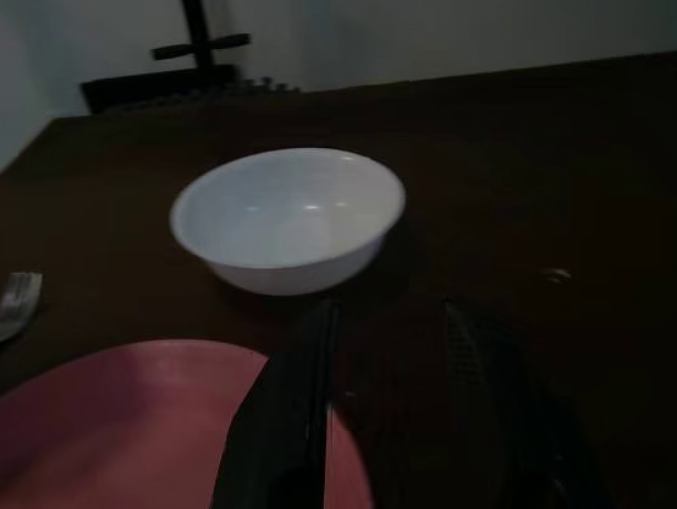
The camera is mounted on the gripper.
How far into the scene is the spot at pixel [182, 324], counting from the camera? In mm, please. Looks like 327 millimetres.
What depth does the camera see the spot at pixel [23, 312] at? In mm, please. 355 millimetres from the camera.
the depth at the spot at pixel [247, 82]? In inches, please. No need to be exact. 47 inches from the camera.
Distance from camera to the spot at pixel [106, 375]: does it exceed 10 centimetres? Yes.
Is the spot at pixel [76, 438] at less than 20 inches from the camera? Yes.
